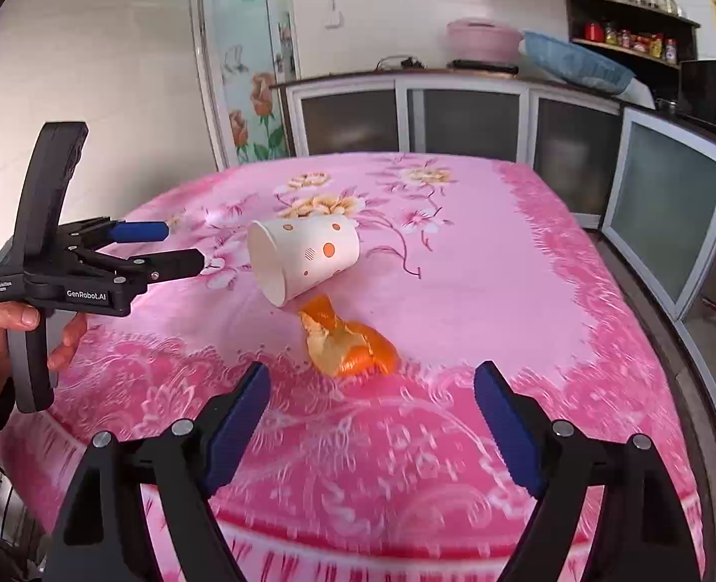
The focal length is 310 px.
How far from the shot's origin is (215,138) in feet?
5.67

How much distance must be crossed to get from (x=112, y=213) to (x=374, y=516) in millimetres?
1560

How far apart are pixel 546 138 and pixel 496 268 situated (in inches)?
42.52

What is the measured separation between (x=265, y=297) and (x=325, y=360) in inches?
4.41

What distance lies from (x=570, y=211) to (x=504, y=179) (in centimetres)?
99.4

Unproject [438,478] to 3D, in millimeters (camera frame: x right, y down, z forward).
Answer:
(42, 101, 140)

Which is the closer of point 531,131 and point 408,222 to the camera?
point 408,222

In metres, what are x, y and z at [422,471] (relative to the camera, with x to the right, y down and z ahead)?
(0.034, 0.098, 0.145)

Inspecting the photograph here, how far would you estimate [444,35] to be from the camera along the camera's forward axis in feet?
3.74

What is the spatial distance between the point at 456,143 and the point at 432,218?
34.04 inches

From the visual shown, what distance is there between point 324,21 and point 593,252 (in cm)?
171.5

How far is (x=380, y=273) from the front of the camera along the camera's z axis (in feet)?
0.96

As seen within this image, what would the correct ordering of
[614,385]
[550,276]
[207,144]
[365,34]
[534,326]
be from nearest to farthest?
[614,385]
[534,326]
[550,276]
[365,34]
[207,144]

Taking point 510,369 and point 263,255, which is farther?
point 263,255

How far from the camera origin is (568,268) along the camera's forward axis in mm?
264

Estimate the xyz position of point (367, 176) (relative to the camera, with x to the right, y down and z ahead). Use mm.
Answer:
(15, -193, 497)

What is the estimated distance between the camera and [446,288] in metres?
0.27

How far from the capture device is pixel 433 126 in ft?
3.32

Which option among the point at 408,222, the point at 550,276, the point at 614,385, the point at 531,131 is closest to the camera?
the point at 614,385

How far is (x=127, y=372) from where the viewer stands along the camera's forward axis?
208 millimetres

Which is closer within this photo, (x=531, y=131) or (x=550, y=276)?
(x=550, y=276)

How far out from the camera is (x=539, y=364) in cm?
18.7

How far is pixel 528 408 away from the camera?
0.08m
